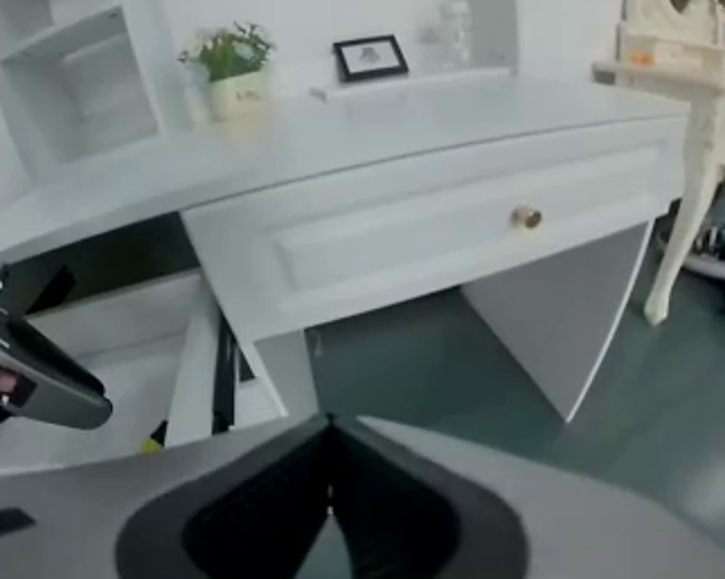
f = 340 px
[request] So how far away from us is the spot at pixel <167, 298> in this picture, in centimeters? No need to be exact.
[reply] 37 centimeters
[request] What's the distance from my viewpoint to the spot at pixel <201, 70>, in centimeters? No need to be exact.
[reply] 48 centimeters
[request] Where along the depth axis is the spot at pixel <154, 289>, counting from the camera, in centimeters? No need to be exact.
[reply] 36 centimeters
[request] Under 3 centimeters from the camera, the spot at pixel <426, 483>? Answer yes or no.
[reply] no
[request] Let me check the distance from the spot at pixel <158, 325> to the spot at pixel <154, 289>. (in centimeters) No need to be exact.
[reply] 5 centimeters
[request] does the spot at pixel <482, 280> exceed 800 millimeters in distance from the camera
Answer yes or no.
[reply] yes
